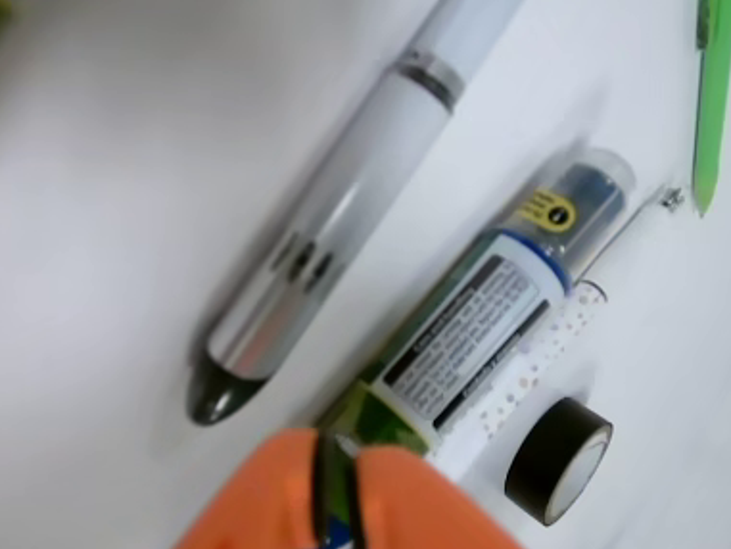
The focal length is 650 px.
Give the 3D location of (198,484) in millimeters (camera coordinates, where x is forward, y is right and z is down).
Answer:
(114, -29, 36)

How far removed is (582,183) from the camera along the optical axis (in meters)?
0.139

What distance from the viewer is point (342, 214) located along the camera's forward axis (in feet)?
0.309

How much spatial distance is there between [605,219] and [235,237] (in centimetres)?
8.4

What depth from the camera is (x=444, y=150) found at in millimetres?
120

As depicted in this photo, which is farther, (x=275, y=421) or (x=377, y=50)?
(x=275, y=421)

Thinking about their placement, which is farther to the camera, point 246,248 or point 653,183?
point 653,183

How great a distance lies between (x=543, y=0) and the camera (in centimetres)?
12.1

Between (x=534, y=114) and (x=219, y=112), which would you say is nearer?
(x=219, y=112)

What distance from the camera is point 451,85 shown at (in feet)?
0.317

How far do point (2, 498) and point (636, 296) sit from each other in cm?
22.9

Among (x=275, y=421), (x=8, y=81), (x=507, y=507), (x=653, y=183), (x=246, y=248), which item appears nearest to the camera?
(x=8, y=81)

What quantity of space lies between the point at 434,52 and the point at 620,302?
177 mm

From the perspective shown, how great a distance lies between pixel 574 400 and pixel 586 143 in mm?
132

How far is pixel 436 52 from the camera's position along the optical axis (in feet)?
0.312

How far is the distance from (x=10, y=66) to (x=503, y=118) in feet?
0.293

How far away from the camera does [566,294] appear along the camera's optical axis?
0.451ft

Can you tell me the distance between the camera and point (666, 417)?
1.451ft

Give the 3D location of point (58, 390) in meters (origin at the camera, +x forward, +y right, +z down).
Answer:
(0.085, -0.039, 0.015)

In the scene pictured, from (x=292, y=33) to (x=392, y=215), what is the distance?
1.59 inches

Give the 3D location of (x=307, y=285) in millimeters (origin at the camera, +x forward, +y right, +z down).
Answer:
(94, -8, 2)

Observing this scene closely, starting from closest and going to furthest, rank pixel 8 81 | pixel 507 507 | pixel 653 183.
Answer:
pixel 8 81, pixel 653 183, pixel 507 507

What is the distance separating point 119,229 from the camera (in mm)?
81
